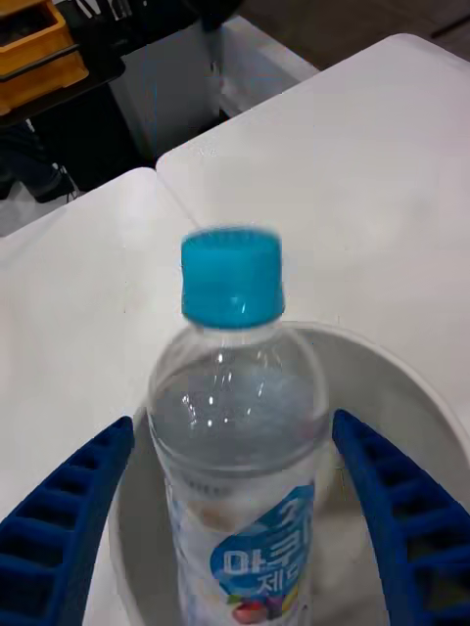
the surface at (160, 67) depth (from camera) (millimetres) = 1068
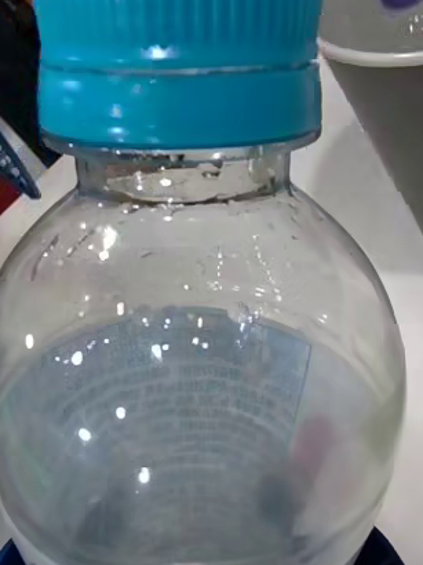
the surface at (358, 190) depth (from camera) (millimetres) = 524
